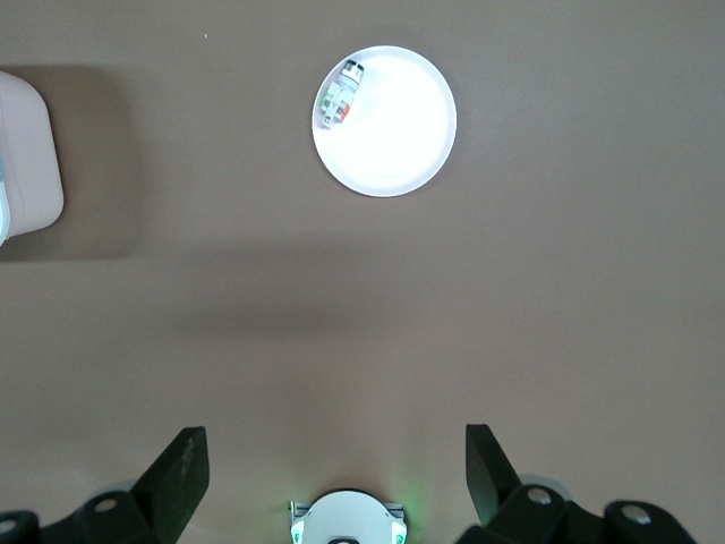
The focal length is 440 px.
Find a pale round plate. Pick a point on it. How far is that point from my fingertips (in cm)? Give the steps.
Where the fingertips would meet: at (336, 433), depth ~ 16.4 cm
Pale round plate: at (391, 144), depth ~ 57.5 cm
Forward = object depth - fingertip depth = 57.5 - 16.4 = 41.1 cm
Right of the fingertips ~ 4.5 cm
Down from the fingertips ~ -22.9 cm
Total distance = sqrt(forward**2 + right**2 + down**2) = sqrt(41.1**2 + 4.5**2 + (-22.9)**2) = 47.3 cm
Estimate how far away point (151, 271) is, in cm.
62.5
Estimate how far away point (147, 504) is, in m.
0.113
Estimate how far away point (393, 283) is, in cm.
62.1
